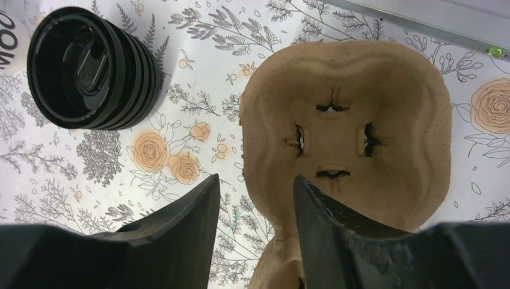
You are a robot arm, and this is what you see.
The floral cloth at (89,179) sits 27.3 cm from the camera.
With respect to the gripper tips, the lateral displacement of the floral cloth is 17.7 cm to the left.
